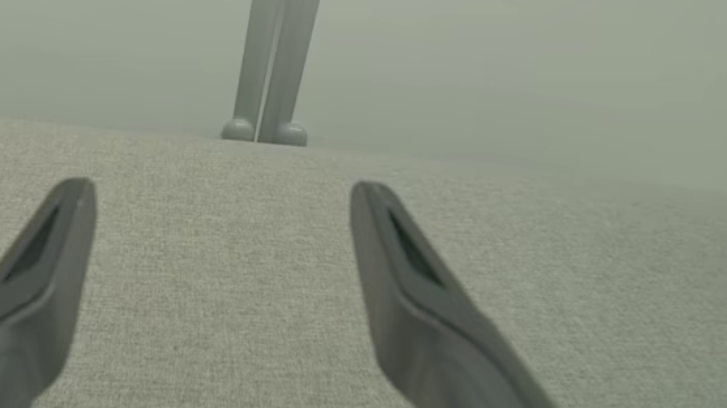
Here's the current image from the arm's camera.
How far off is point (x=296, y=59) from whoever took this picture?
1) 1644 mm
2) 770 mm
2

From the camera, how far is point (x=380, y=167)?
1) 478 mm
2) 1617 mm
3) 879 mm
1

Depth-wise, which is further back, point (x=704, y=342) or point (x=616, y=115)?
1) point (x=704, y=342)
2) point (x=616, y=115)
2

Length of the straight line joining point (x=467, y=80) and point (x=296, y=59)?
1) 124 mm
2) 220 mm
2

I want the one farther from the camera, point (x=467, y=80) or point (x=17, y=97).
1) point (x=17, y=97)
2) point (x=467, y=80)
2

